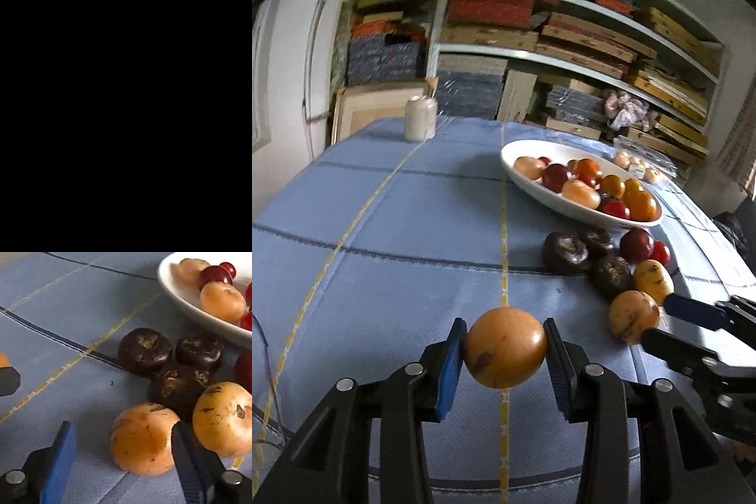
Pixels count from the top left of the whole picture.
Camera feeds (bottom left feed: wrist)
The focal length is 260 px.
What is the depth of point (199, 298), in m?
0.29
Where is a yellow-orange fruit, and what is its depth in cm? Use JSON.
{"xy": [145, 439], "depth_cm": 13.3}
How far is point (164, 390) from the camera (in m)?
0.17
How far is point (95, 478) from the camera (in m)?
0.15
